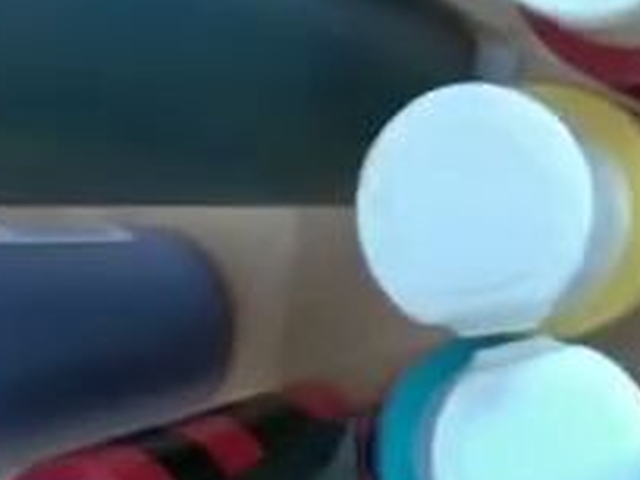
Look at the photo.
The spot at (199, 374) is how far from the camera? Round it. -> roughly 9 inches
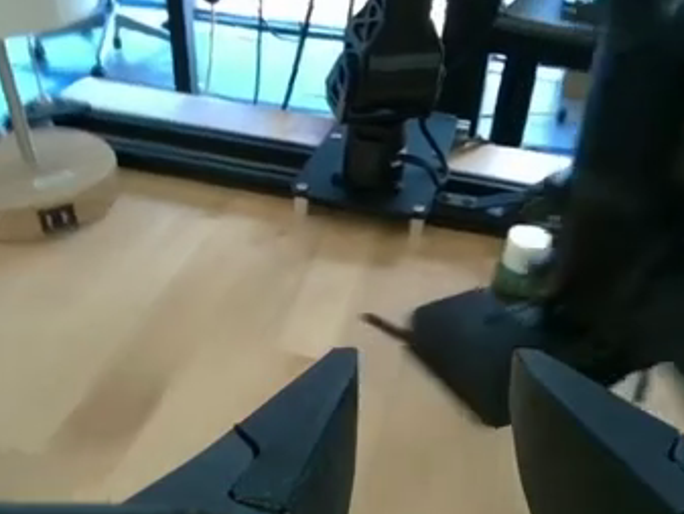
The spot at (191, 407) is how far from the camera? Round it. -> roughly 17 inches
